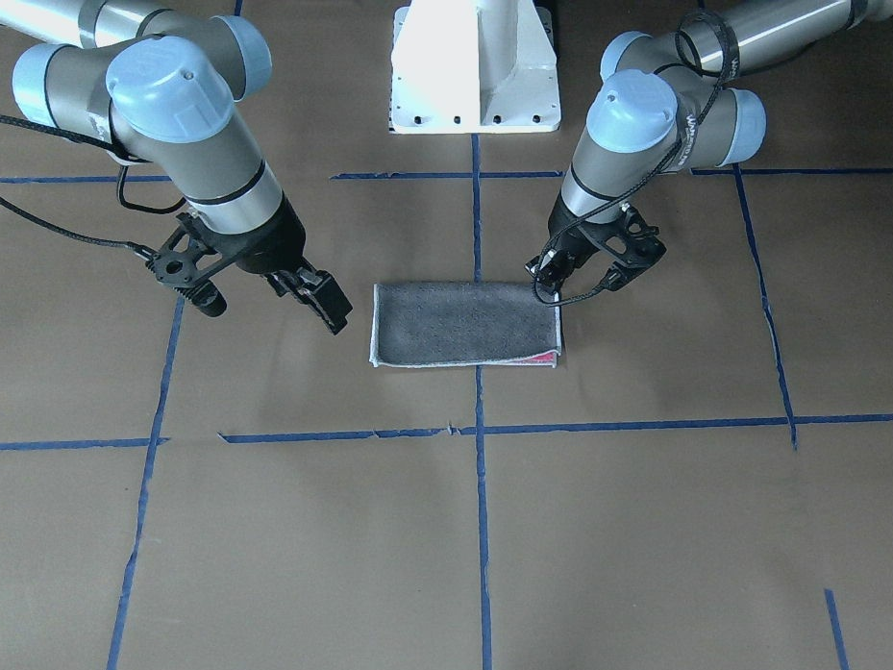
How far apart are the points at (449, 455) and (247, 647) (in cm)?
30.2
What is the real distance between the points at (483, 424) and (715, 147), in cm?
42.0
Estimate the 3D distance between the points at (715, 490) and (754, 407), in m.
0.128
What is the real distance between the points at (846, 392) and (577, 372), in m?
0.358
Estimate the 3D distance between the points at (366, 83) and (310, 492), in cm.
65.9
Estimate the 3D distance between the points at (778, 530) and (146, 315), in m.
0.854
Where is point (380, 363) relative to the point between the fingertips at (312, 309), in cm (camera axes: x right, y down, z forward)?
5.6, 6.4, 9.7
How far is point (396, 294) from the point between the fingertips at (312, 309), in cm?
15.1
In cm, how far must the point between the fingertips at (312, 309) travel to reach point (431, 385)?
17.9
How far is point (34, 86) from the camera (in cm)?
52.5
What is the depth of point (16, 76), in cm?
53.2
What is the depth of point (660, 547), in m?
0.786
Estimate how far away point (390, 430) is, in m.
0.831
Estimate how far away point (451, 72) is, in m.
1.026
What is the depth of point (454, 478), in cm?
81.0
